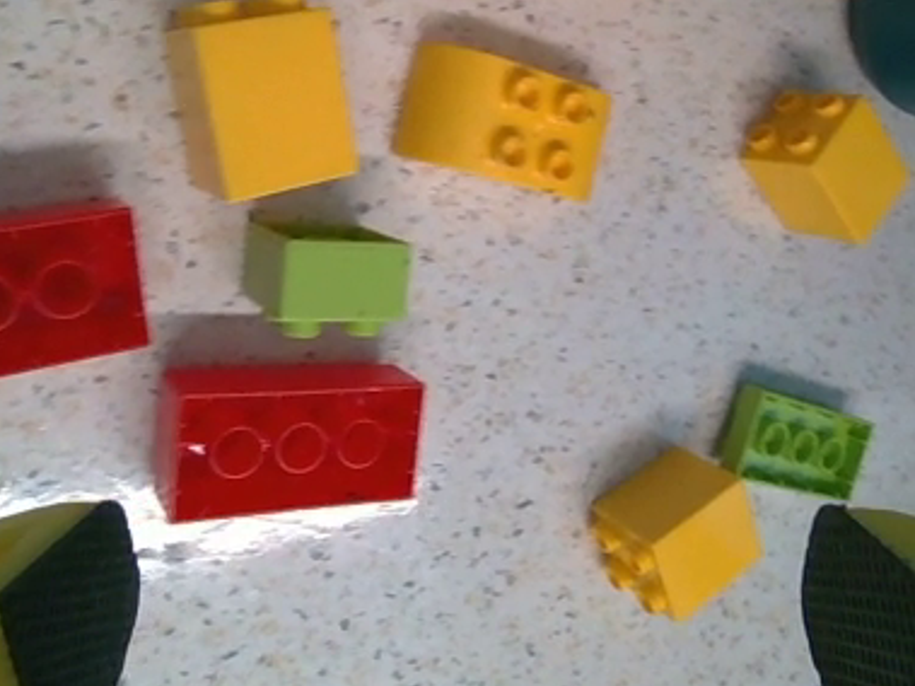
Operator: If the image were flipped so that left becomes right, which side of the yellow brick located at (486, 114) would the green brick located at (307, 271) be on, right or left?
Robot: right
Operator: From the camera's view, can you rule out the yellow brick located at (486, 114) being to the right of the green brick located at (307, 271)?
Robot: no
